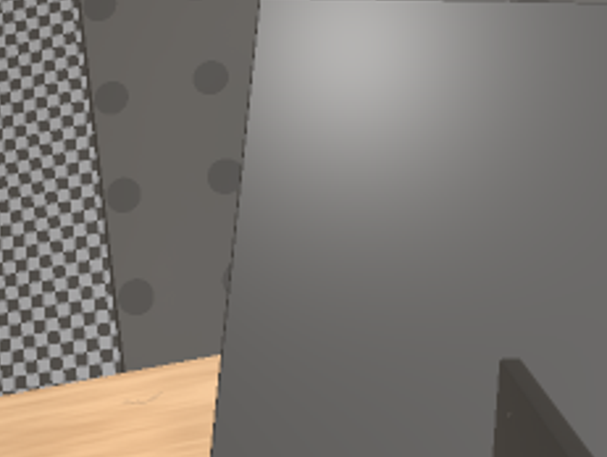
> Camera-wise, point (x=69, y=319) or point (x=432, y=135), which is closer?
point (x=432, y=135)
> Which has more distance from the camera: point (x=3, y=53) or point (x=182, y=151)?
point (x=3, y=53)
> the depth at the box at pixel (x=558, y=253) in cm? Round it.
32
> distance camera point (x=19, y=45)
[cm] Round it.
122
